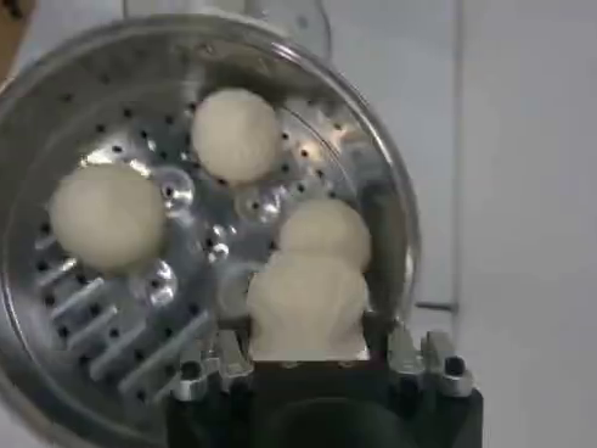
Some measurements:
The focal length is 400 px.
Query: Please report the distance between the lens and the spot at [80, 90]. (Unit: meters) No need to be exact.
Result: around 0.29 meters
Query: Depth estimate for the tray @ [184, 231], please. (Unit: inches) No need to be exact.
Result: around 12 inches
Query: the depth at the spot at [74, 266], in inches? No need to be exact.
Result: around 11 inches
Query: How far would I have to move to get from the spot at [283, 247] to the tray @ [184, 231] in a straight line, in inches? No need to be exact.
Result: around 3 inches
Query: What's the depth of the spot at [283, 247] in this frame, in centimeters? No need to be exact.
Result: around 31 centimeters
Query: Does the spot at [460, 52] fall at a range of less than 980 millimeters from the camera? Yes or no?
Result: yes
